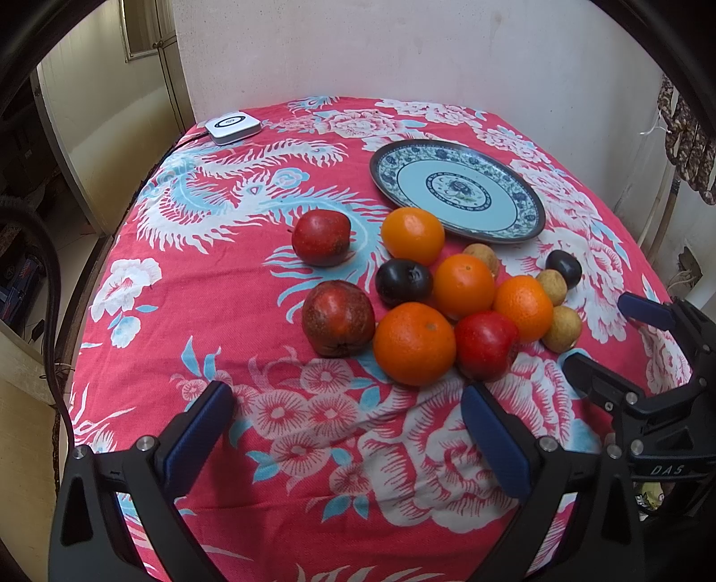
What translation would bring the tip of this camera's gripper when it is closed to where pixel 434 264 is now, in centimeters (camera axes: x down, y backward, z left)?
(-5.9, -1.9, -5.1)

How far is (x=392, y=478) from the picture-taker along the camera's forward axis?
90mm

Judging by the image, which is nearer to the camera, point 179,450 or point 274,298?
point 179,450

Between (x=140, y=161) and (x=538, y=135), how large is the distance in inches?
80.36

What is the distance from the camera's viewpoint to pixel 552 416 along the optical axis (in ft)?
0.325

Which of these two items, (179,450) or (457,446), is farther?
(457,446)

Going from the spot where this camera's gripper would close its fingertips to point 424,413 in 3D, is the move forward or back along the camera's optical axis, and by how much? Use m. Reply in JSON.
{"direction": "back", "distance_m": 0.024}

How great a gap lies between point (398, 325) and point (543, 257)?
0.474 feet

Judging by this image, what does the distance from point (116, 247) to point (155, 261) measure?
6.2cm

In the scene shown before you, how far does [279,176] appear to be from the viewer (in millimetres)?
208

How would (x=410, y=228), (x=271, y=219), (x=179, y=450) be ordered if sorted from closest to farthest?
(x=179, y=450)
(x=410, y=228)
(x=271, y=219)

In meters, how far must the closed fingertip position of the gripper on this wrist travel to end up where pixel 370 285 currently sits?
0.050

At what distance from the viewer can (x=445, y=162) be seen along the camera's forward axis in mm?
220

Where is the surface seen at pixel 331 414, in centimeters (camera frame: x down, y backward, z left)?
(4.4, -10.6, 0.6)

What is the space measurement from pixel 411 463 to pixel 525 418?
0.059 meters

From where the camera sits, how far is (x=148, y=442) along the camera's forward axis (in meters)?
0.061

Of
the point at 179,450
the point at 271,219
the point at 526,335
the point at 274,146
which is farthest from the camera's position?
the point at 274,146

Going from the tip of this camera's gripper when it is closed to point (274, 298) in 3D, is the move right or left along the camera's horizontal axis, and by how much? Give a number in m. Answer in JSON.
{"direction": "left", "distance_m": 0.036}

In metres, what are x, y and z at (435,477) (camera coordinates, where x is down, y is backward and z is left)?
(0.068, -0.090, -0.036)

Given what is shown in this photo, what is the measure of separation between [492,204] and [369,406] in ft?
0.594

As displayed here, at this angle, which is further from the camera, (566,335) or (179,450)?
(566,335)

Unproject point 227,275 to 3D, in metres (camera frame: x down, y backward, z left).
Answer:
(-0.018, -0.148, 0.068)

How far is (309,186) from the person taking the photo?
7.78 inches

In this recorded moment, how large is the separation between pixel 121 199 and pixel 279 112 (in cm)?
146.9

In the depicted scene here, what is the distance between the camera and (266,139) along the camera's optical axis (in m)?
0.258

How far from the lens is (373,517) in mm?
82

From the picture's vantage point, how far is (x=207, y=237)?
0.168m
